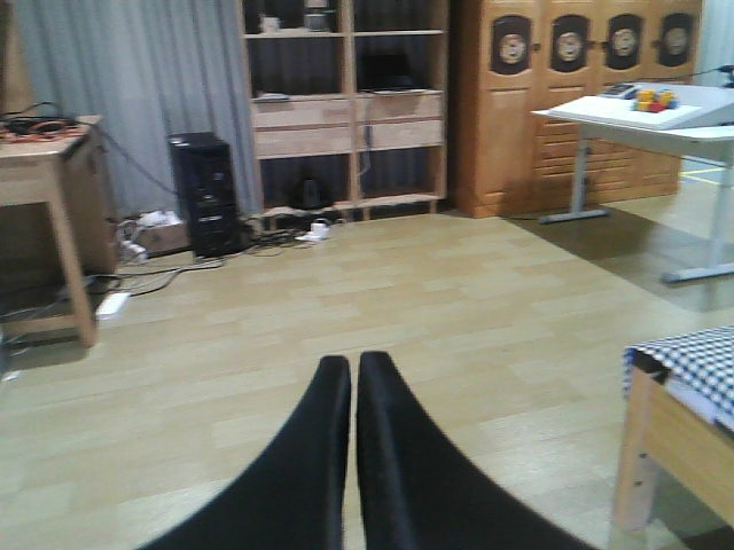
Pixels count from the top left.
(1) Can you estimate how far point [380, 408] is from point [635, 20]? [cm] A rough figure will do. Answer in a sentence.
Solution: The estimated distance from point [380, 408] to point [635, 20] is 399 cm.
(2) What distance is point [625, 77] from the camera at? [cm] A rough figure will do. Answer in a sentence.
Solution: The depth of point [625, 77] is 354 cm.
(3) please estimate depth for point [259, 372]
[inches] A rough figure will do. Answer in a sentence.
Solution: The z-distance from the camera to point [259, 372] is 75 in.
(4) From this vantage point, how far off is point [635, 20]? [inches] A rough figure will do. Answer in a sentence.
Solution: In camera coordinates, point [635, 20] has a depth of 135 in.
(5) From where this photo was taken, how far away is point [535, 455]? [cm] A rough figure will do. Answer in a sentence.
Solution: Along the camera's viewing axis, point [535, 455] is 149 cm out.
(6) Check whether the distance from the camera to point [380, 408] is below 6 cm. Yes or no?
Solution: no
